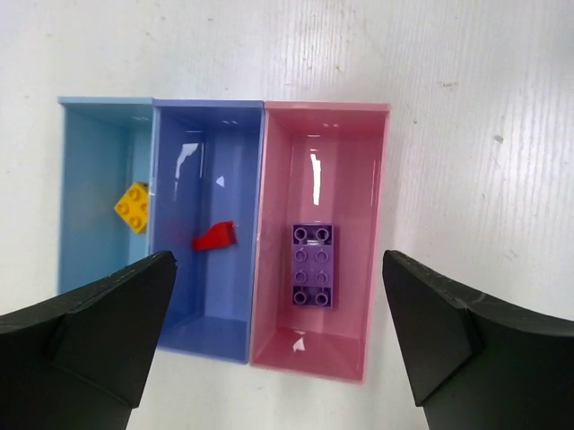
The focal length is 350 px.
Operator: If a spotlight crossed the photo starting at the right edge, would it light the yellow brick located at (130, 208) after or before lighting the centre?
Robot: after
Operator: Suppose the yellow brick located at (130, 208) is moved to where the purple brick located at (314, 237) now sits. Which way does it go in the image, left or right?
Robot: right
